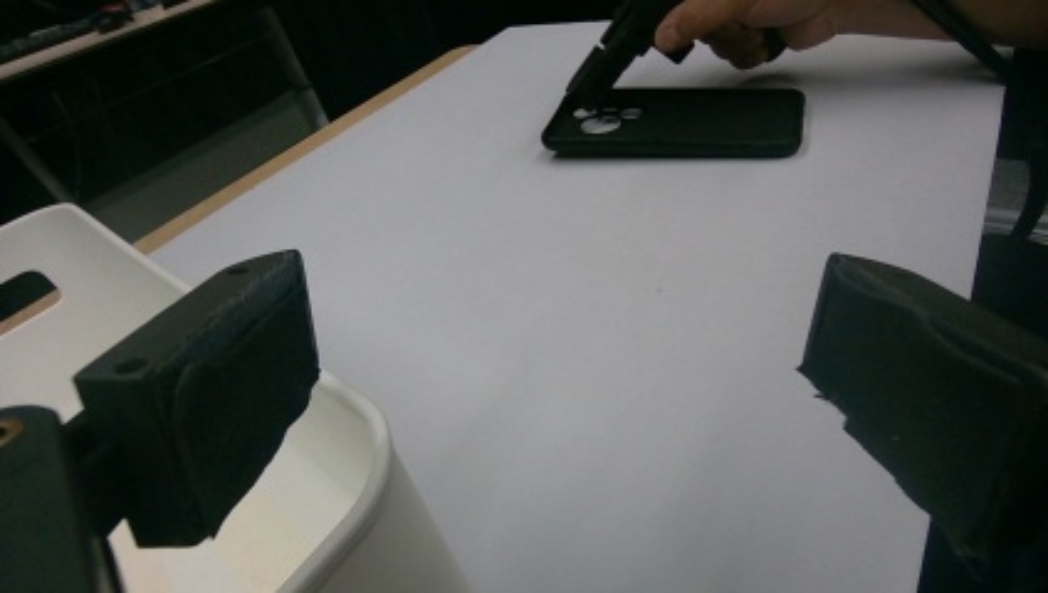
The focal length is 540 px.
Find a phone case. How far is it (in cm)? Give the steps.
Position in the image: (653, 122)
Endpoints: (549, 123), (802, 123)
Apparent size = 802 - 549 = 253 px
True size ≈ 16.7 cm
Depth = focal length · true size / apparent size = 540 · 16.7 / 253 = 35.6 cm
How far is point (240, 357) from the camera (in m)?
0.074
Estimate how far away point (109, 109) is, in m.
1.563
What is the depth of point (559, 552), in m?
0.175
